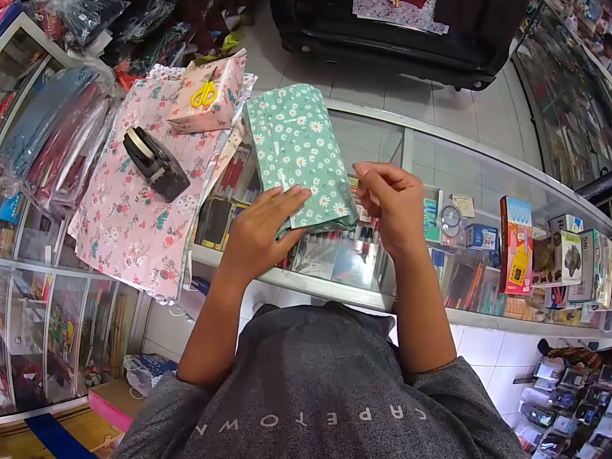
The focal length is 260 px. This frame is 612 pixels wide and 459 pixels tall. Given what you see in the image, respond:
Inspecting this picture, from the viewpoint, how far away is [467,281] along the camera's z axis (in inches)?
23.26

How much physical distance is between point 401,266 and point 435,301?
0.073m

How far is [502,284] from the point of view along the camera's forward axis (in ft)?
1.280

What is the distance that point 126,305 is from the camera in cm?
129.5

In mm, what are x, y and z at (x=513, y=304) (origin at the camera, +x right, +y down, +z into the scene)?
(629, 221, 574)

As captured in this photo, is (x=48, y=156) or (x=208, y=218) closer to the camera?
(x=48, y=156)

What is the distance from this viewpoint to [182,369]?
357 mm

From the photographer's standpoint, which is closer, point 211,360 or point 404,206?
point 404,206

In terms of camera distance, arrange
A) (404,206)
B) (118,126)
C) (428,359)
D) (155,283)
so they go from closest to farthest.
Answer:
(404,206) < (428,359) < (155,283) < (118,126)

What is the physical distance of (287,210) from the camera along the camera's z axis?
324 mm

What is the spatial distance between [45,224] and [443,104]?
2600 millimetres

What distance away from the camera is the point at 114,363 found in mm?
1177

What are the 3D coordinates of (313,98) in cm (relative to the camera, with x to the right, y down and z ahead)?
(1.8, -23.0, 41.9)

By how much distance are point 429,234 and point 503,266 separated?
0.812 feet

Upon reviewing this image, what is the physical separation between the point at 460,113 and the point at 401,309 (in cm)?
199.7

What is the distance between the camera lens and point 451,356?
34.2 cm

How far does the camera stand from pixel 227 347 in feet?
1.210

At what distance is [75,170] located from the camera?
435 millimetres

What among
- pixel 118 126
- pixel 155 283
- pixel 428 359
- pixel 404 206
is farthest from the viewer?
pixel 118 126

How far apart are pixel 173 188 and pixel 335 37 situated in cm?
135.1

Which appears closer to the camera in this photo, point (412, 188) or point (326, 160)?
point (412, 188)

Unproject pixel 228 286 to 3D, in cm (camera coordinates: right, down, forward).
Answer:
(-11.1, 8.2, 35.8)

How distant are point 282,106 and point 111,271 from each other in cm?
46.8
